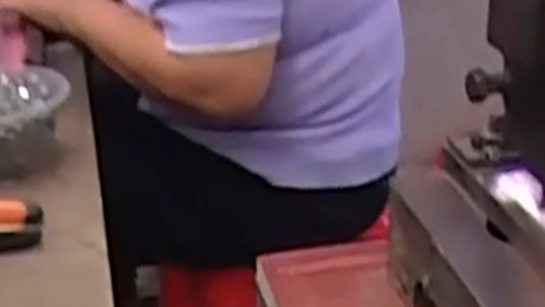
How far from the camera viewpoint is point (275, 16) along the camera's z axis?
115.0 cm

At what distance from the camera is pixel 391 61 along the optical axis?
1.229 m

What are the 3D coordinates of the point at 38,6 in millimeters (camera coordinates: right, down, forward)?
(-279, -175, 1272)

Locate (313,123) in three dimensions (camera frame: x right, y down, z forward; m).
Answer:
(0.047, -0.034, 1.215)

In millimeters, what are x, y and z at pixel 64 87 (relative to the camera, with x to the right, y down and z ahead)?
(-189, -60, 962)

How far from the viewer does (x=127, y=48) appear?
47.17 inches

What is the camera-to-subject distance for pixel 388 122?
1261mm

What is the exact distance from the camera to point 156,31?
3.868 feet

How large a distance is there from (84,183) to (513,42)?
418 millimetres

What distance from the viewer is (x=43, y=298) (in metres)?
0.728

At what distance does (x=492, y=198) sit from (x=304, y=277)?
6.47 inches

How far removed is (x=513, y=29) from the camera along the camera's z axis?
2.091 feet

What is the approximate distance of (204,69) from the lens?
1146mm

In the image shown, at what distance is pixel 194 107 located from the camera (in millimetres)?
1213

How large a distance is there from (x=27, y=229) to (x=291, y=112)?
0.459m
